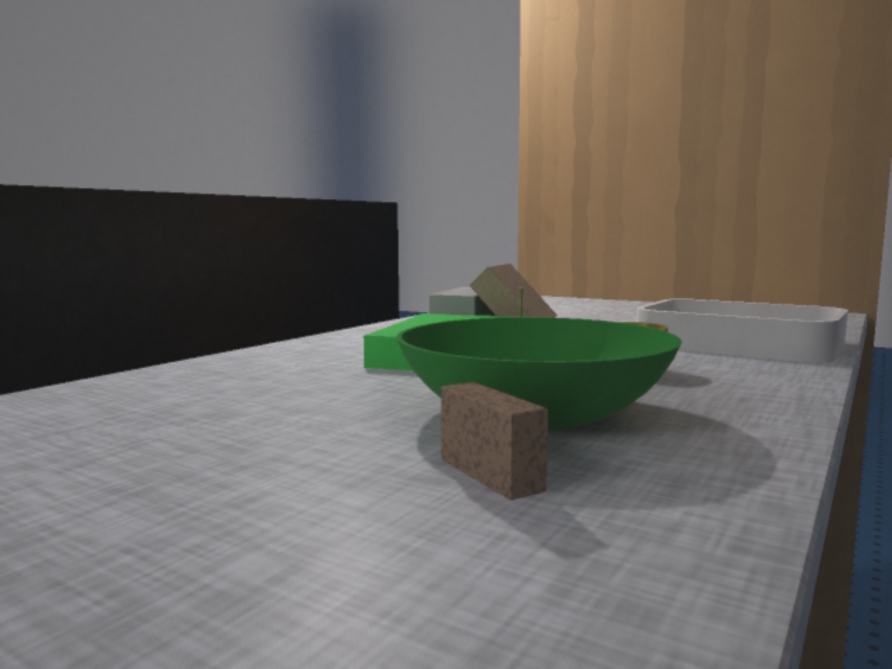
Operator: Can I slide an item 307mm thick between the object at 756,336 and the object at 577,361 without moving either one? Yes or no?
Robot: No
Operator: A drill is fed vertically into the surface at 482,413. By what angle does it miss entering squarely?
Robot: 89 deg
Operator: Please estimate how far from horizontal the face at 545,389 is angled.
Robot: 59 deg
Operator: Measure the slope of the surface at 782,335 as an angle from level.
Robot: 90 deg
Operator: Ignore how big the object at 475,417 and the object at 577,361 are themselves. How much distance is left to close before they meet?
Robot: 9mm
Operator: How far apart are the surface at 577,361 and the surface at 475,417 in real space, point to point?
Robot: 65mm
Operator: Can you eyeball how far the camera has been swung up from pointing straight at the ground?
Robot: 81 deg
